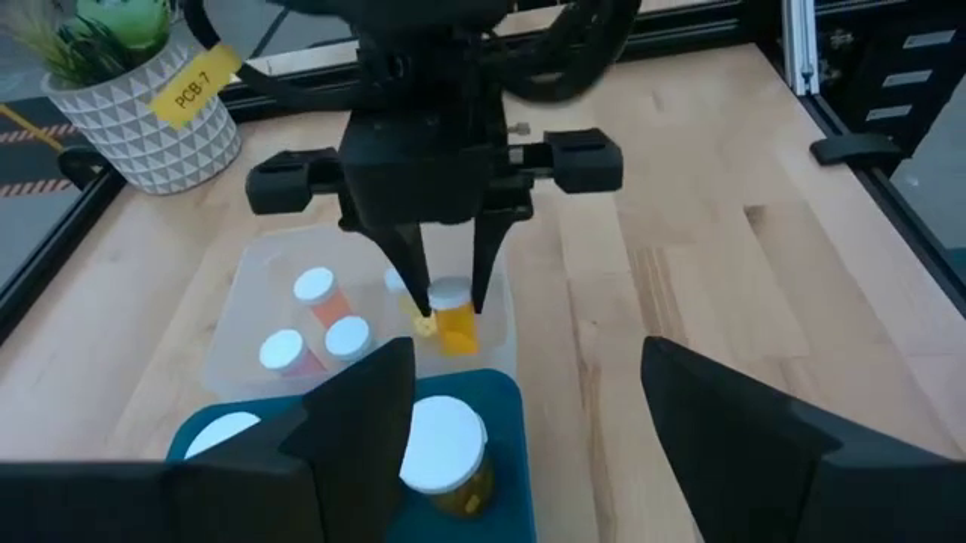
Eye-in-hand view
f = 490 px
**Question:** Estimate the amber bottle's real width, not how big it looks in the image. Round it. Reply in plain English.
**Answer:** I'd put it at 2 centimetres.

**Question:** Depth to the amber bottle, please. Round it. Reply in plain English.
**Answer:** 28 centimetres.

